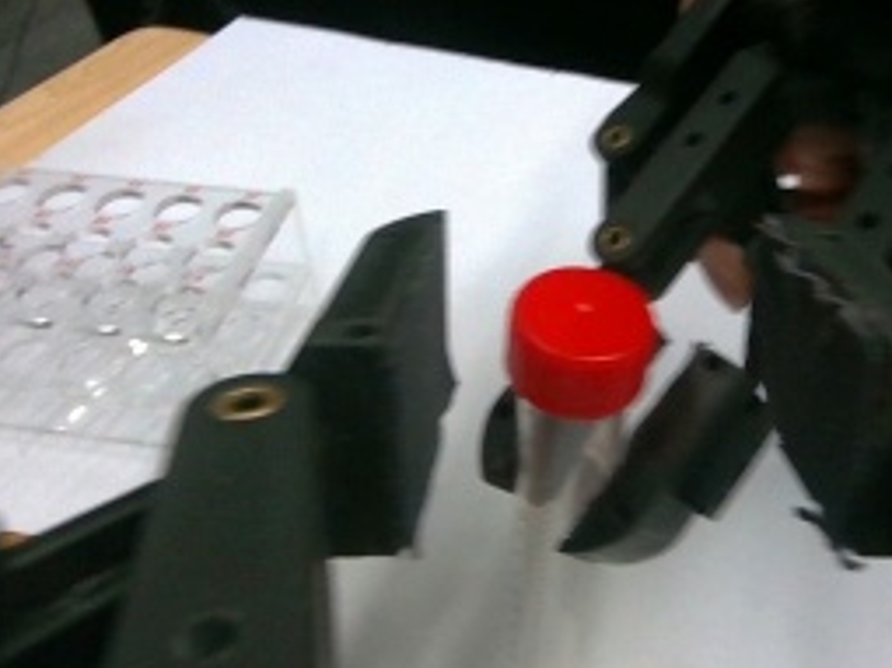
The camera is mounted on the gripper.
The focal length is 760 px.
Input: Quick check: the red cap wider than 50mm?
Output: no
